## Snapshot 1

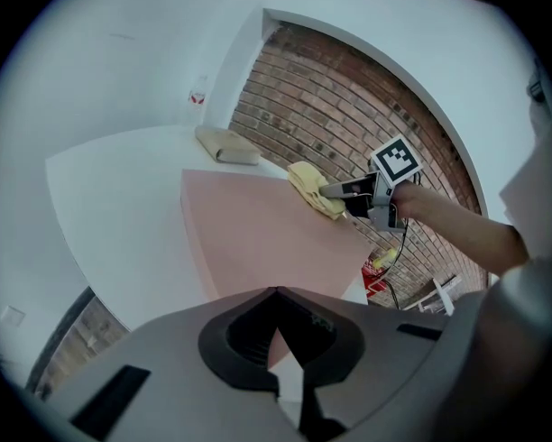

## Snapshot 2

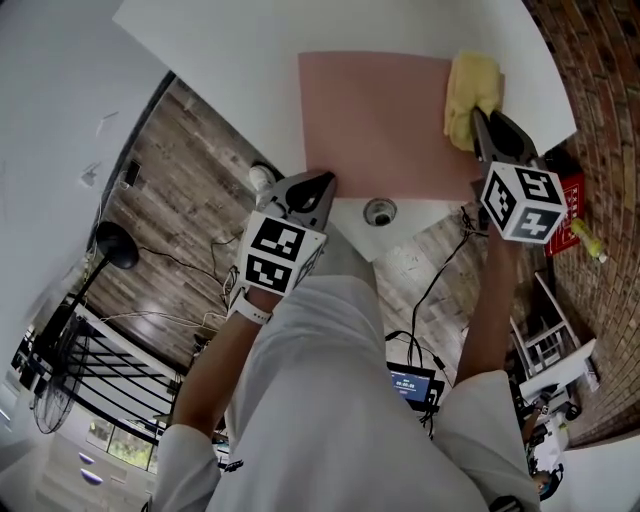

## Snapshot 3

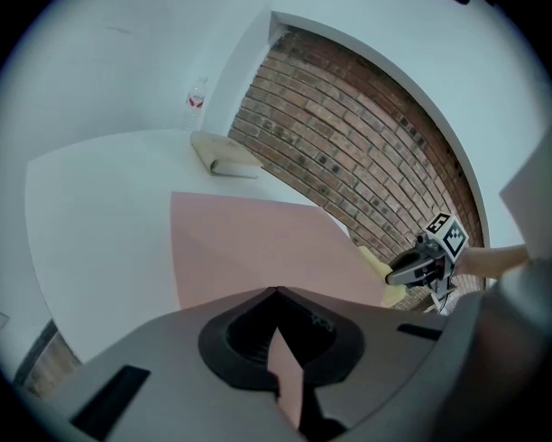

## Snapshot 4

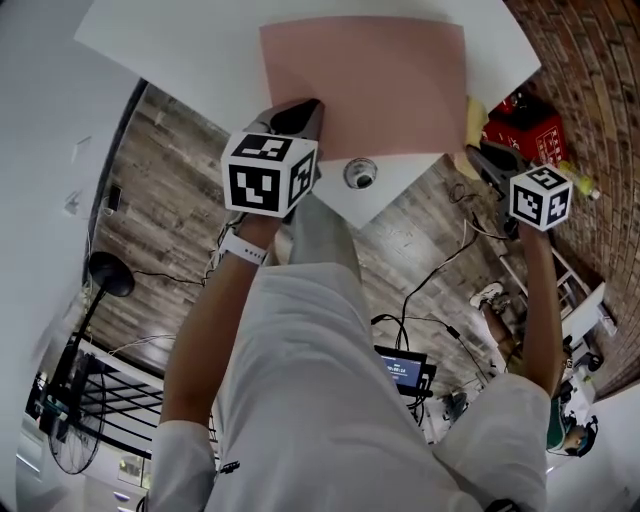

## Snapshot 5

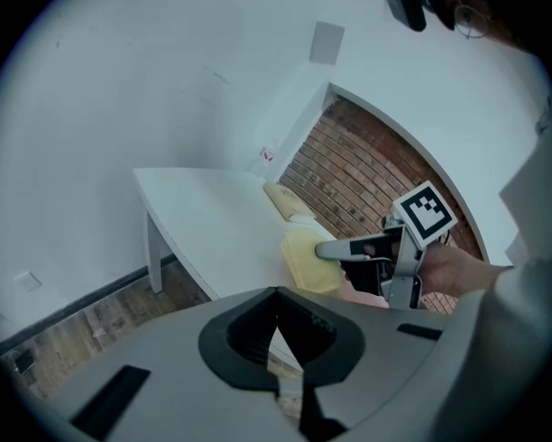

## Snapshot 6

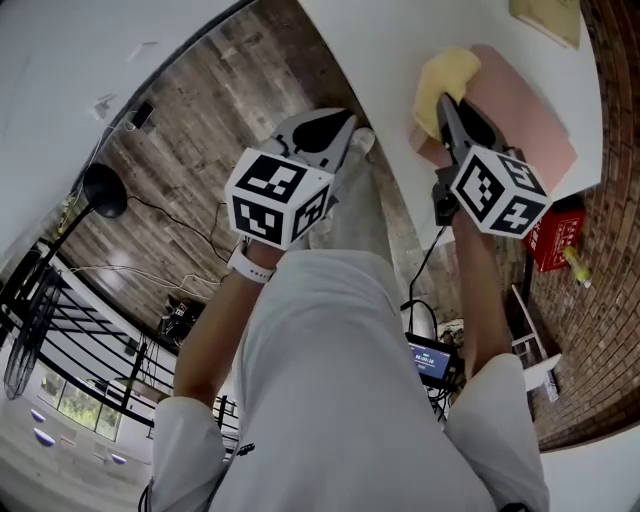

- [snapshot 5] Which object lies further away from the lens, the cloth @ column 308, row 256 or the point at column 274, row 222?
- the point at column 274, row 222
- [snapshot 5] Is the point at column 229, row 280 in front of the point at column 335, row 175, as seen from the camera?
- yes
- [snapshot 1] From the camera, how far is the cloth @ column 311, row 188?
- roughly 28.1 centimeters
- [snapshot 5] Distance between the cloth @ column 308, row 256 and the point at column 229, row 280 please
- roughly 13.8 centimeters
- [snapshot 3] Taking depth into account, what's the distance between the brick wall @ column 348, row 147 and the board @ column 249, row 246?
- roughly 68.1 centimeters
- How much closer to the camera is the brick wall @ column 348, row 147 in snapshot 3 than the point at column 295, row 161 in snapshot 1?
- 14.8 centimeters
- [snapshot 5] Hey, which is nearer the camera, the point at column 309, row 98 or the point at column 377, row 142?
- the point at column 309, row 98
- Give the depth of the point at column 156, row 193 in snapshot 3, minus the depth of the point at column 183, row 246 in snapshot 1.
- 2.8 centimeters
